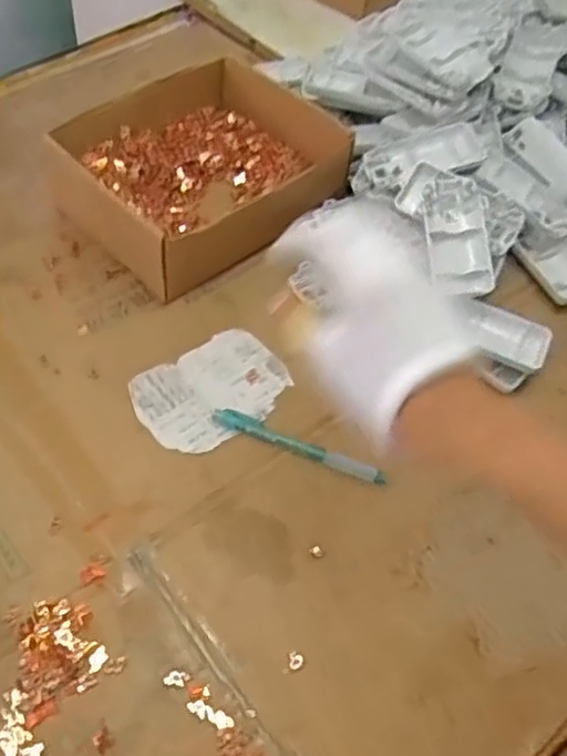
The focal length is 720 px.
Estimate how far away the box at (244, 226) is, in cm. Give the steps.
Edges: (84, 232), (309, 101)
Physical size across the view ≈ 23.2 cm
Size in the image = √((309 - 84)² + (232 - 101)²) = 260 px
Distance = focal length × physical size / size in the image = 720 × 23.2 / 260 = 64.2 cm
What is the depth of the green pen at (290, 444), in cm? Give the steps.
Edges: (214, 413), (385, 479)
Physical size across the view ≈ 13.1 cm
Size in the image = √((385 - 214)² + (479 - 413)²) = 183 px
Distance = focal length × physical size / size in the image = 720 × 13.1 / 183 = 51.5 cm
